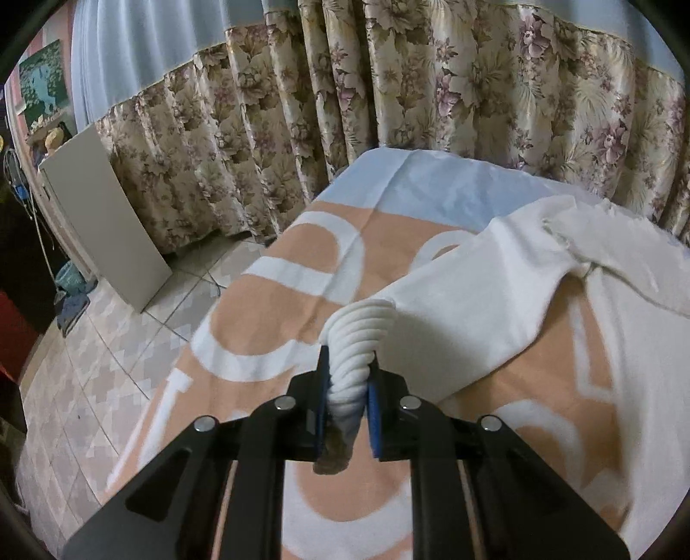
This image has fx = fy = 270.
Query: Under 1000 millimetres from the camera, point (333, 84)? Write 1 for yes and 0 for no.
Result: 1
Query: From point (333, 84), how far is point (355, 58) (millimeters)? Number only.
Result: 94
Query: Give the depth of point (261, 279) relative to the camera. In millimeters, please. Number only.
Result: 247
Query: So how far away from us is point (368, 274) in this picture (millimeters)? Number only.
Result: 244
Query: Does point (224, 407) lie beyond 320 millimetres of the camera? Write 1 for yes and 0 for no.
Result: 0
